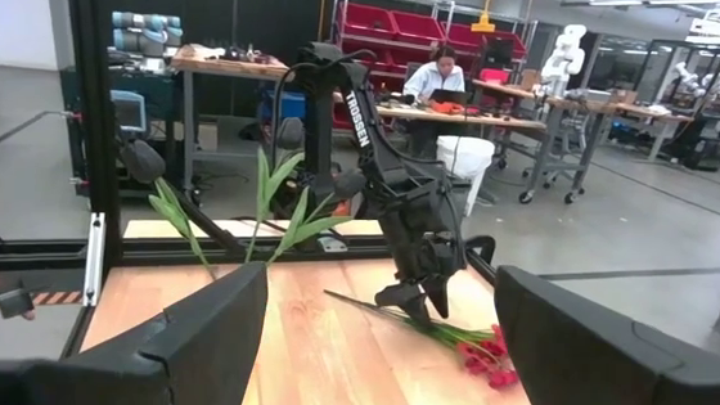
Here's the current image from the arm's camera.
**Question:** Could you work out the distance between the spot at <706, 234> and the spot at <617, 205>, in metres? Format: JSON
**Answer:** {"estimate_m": 0.71}

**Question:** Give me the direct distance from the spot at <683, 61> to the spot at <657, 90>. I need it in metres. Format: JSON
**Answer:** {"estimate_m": 0.40}

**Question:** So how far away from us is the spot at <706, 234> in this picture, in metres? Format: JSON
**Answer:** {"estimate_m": 3.73}

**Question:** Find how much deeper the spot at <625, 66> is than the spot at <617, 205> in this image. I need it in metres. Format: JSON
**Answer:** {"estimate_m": 1.10}

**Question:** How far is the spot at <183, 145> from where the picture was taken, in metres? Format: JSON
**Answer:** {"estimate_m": 2.97}

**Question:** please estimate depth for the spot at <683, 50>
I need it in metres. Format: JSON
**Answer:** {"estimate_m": 5.04}

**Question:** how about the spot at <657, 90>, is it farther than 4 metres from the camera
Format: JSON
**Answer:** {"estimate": true}

